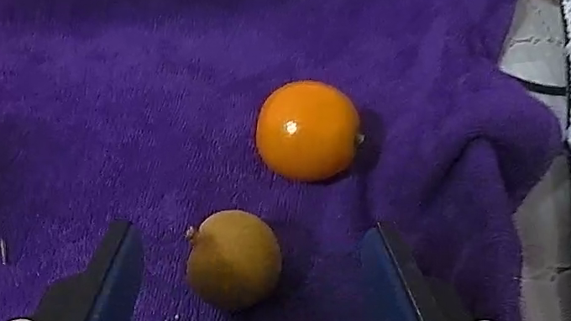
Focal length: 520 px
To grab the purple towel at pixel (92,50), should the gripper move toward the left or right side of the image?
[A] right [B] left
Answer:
B
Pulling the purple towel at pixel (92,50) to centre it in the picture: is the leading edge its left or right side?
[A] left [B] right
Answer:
B
